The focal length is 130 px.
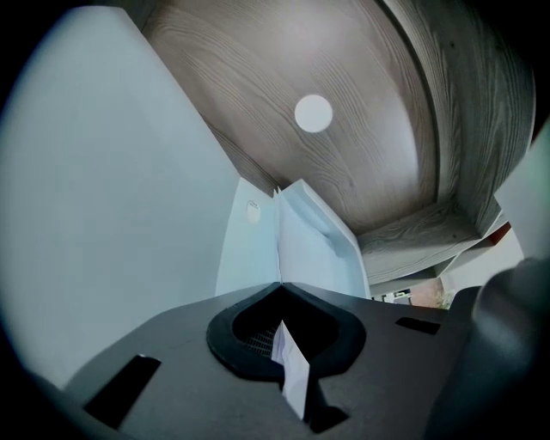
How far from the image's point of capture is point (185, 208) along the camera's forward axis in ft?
0.264

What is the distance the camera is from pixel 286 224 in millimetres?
172

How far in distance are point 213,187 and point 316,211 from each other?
0.146 meters

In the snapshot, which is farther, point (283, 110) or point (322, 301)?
point (283, 110)

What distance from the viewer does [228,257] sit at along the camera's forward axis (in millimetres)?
110

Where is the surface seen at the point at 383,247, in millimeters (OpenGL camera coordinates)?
(247, -64, -252)

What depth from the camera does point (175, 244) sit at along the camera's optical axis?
0.224 feet

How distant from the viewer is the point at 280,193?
0.597 ft

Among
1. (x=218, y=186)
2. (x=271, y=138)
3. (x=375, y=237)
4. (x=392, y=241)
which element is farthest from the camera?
(x=375, y=237)

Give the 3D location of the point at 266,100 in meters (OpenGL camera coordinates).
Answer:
(-0.014, 0.152, -0.129)

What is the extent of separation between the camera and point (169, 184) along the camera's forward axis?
0.230 feet

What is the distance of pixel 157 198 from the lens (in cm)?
6.1

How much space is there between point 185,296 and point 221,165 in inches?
4.94

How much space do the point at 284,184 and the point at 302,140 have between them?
3.17 inches

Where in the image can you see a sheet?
(291, 367)

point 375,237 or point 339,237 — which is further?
point 375,237

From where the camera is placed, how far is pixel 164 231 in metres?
0.063

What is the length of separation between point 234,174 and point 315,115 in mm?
131
